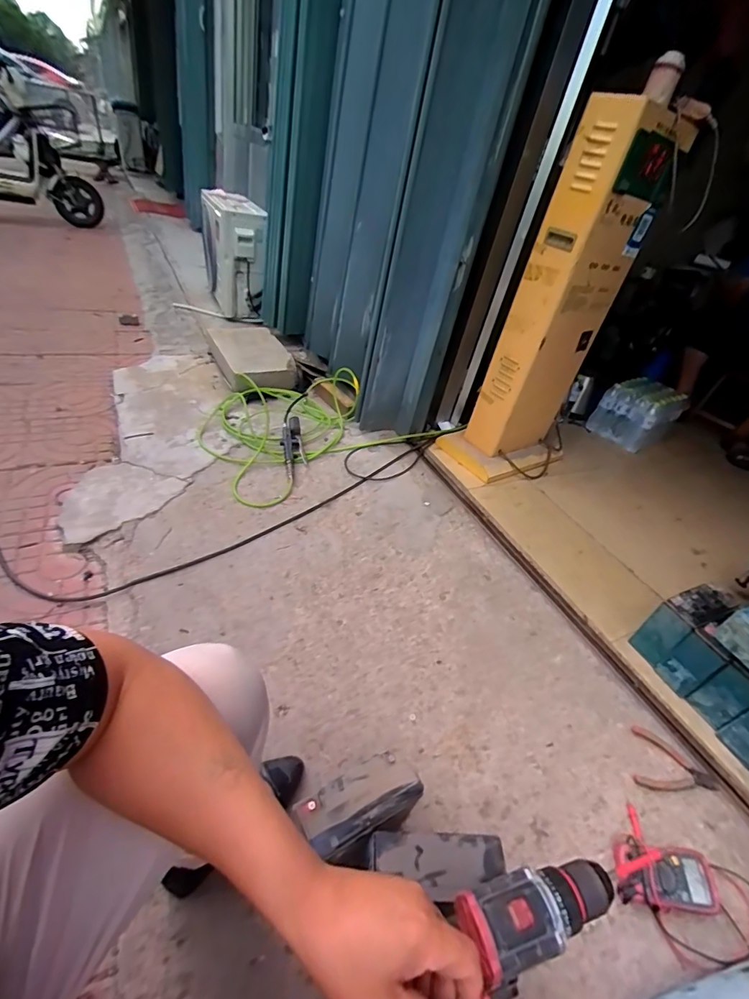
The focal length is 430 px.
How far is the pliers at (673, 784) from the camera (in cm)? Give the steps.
Opposite edges: (631, 727), (716, 790)
Real size across the view ≈ 20.0 cm
Size in the image = √((716 - 631)² + (790 - 727)²) = 106 px
Depth = focal length × real size / size in the image = 430 × 20.0 / 106 = 81.1 cm
